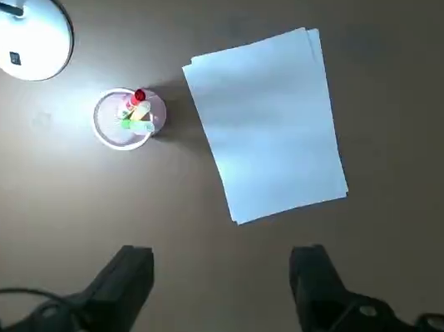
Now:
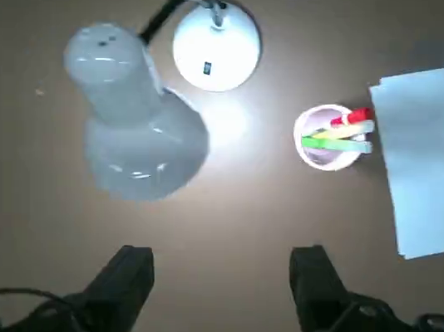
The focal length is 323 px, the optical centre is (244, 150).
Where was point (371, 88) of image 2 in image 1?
[183, 67]
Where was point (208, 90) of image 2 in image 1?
[26, 80]
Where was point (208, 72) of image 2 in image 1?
[17, 62]
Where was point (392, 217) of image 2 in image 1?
[221, 187]
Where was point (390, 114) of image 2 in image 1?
[205, 91]
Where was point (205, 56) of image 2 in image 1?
[11, 46]
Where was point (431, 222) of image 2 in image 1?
[257, 189]
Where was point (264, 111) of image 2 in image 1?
[87, 96]
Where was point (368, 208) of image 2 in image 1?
[198, 181]
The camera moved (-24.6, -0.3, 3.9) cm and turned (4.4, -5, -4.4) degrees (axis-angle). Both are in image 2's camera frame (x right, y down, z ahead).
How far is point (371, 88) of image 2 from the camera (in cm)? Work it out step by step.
Match in image 1: (183, 67)
Lens distortion: small
Corrected for the turn = (183, 67) rotated by (-4.4, 5, 4.4) degrees = (218, 91)
Parallax in x = 218 − 371 = -153 px
Pixels from centre = 218 − 244 = -26 px
Depth = (focal length × move right − pixels from centre × move ahead) / parallax = (323 × (-24.6) − (-26) × 3.9) / (-153) = (-7945.8 − (-101.4)) / (-153) = -7844.4 / (-153) = 51.3 cm
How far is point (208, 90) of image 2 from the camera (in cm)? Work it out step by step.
Match in image 1: (26, 80)
Lens distortion: small
Corrected for the turn = (26, 80) rotated by (-4.4, 5, 4.4) degrees = (72, 94)
Parallax in x = 72 − 208 = -136 px
Pixels from centre = 72 − 244 = -172 px
Depth = (focal length × move right − pixels from centre × move ahead) / parallax = (323 × (-24.6) − (-172) × 3.9) / (-136) = (-7945.8 − (-670.8)) / (-136) = -7275 / (-136) = 53.5 cm
